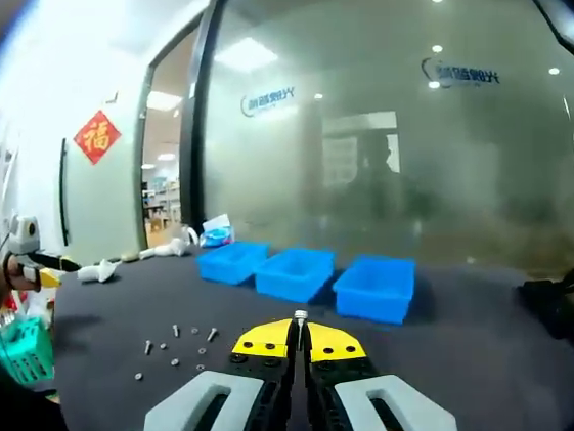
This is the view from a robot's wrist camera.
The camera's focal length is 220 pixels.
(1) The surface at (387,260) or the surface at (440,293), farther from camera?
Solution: The surface at (387,260), I'd say.
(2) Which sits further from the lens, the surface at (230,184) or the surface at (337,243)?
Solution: That's the surface at (230,184).
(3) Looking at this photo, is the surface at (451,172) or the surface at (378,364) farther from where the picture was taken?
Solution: The surface at (451,172) is farther.
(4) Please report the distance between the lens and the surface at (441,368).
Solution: Depth: 15.2 cm.
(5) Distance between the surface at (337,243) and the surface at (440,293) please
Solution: Roughly 34.3 cm in a straight line.
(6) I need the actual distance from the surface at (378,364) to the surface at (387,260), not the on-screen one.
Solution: Roughly 24.7 cm in a straight line.
